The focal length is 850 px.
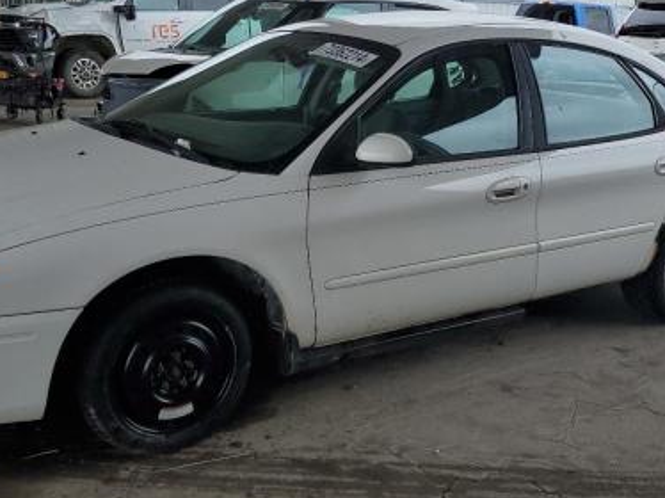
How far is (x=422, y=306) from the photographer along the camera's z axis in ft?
11.9

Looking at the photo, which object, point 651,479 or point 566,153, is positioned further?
point 566,153

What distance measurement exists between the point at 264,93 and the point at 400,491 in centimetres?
191

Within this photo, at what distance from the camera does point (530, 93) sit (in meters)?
3.86

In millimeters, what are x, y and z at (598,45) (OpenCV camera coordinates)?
(1320, -1012, 4233)

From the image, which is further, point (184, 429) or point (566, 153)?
point (566, 153)

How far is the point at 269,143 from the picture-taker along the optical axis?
3369 mm

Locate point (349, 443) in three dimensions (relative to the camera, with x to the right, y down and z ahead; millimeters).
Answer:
(66, 761, 3359)

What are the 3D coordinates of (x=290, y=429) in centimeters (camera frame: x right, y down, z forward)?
(-17, 72, 344)

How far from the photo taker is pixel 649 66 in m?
4.40

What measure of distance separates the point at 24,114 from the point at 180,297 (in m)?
10.2

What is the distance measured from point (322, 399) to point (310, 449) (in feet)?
1.44

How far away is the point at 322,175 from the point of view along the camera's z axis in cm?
323

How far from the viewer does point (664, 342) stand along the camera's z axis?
14.8ft

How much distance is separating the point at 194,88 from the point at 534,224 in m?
1.71

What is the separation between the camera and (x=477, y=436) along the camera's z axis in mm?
3465

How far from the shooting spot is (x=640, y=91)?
14.2ft

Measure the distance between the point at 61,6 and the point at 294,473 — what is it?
1184 cm

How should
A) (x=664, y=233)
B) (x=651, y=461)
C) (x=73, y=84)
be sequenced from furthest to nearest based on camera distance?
(x=73, y=84), (x=664, y=233), (x=651, y=461)

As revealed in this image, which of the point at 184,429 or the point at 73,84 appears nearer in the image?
the point at 184,429

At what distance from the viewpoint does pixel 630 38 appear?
41.4 feet

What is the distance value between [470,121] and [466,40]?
373 mm

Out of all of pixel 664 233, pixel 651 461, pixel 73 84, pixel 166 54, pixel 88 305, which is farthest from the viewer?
pixel 73 84
